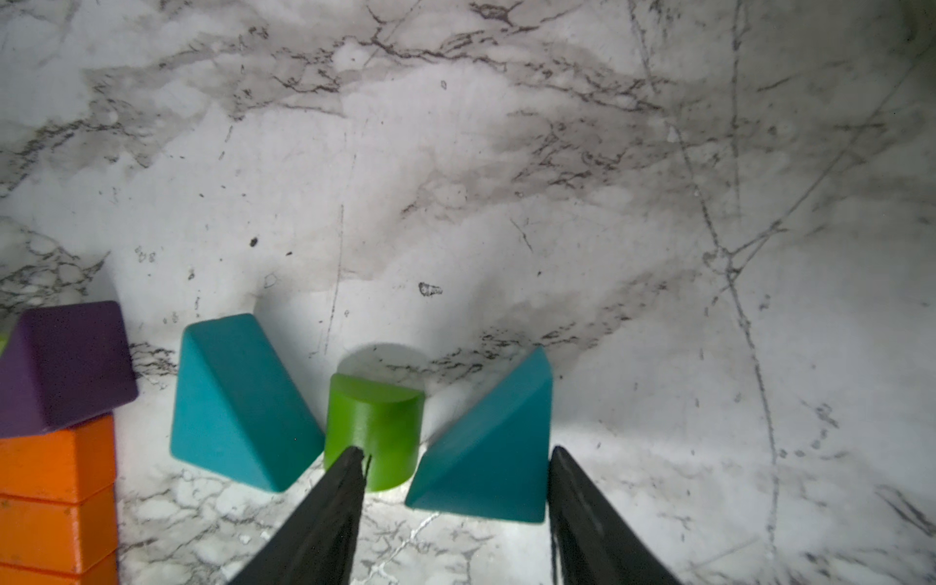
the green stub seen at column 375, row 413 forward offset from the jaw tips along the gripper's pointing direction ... 0.017 metres.
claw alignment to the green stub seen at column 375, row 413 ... Left by 0.028 metres and up by 0.005 metres.
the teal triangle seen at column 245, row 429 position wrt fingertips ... Left by 0.067 metres, up by 0.004 metres and forward by 0.010 metres.
